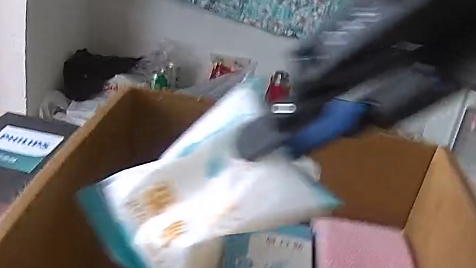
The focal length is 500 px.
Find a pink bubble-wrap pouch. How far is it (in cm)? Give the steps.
Location: (365, 266)
Edge pixels: (314, 263), (414, 263)
Size in pixels = 414 - 314 = 100 px
Real size ~ 8.4 cm
Depth = focal length * real size / size in pixels = 500 * 8.4 / 100 = 42.0 cm
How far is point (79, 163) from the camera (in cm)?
30.3
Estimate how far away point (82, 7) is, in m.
1.75
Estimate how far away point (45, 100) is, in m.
1.57
